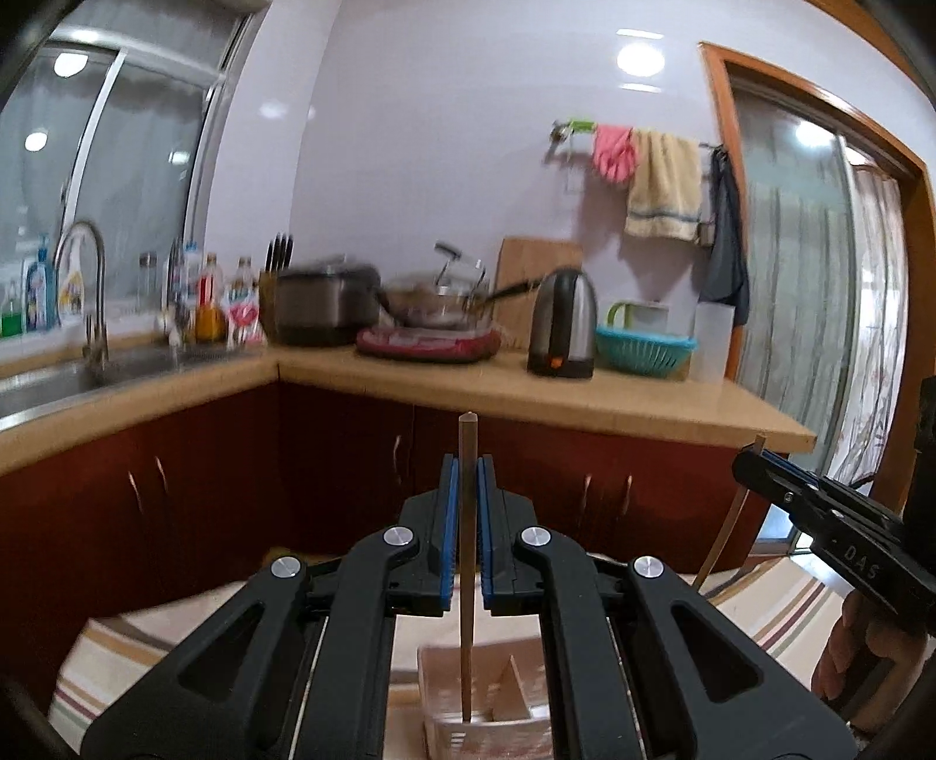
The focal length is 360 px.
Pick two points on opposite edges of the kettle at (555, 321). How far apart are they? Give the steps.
Actual span ~ 13.4 cm
Endpoints: (532, 320), (596, 324)
Span in pixels = sqrt((596 - 532)**2 + (324 - 320)**2) = 64 px
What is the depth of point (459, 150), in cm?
107.1
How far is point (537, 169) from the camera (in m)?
1.012
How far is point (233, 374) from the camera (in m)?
0.613
